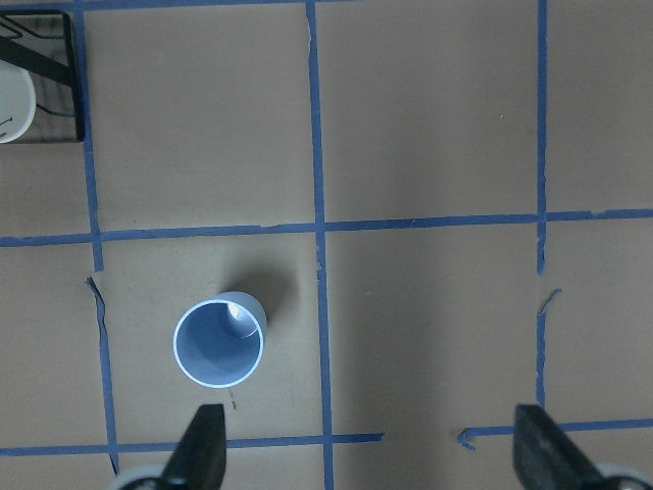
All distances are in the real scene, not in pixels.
What distance separates point [246, 404] from point [233, 164]?
roughly 26.6 cm
How far off is point [233, 164] from whoever took this picture?
The depth is 50.3 cm.
What's the z-distance of point [390, 309] from the camera?
Maybe 52.0 cm.
Estimate how far from the lens point [57, 458] is.
About 52.9 cm.
